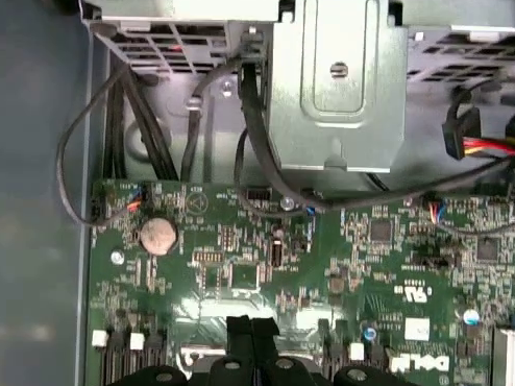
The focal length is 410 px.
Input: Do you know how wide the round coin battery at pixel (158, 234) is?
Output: 0.8 inches
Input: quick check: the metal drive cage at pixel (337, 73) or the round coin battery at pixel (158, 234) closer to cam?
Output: the metal drive cage
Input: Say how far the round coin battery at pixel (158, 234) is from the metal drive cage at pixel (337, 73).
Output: 5.1 inches
